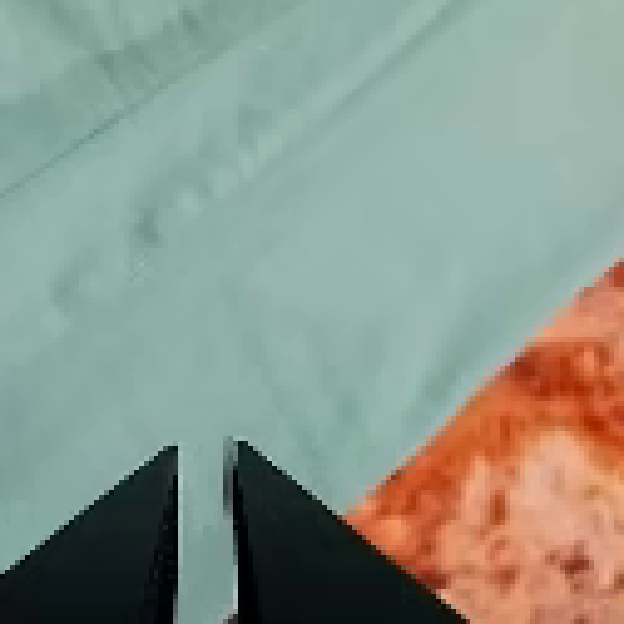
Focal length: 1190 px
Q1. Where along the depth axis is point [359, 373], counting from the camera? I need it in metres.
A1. 0.341 m.

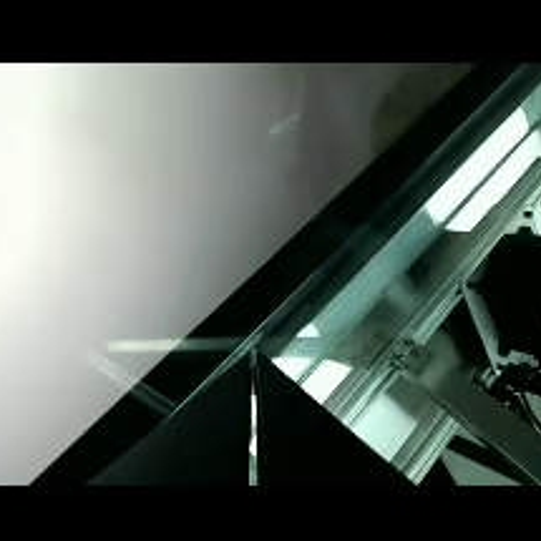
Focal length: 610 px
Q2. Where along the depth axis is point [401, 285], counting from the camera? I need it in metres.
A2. 0.624 m.

